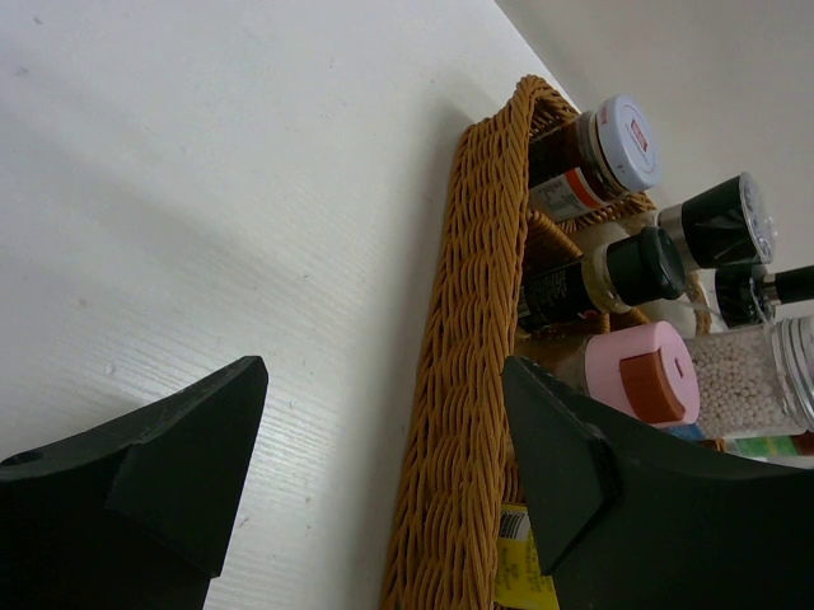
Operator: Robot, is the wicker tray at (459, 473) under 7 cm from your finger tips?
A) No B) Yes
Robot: A) No
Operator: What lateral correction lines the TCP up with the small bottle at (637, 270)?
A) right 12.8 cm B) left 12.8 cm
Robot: A) right 12.8 cm
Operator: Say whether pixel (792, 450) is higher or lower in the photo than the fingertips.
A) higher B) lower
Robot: B) lower
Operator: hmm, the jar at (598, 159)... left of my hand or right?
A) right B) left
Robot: A) right
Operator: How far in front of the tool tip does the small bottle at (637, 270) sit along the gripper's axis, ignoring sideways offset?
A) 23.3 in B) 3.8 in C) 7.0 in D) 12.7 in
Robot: B) 3.8 in
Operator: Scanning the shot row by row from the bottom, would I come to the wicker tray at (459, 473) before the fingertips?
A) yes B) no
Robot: A) yes
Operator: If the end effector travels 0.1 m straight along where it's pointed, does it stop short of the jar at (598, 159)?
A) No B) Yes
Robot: B) Yes
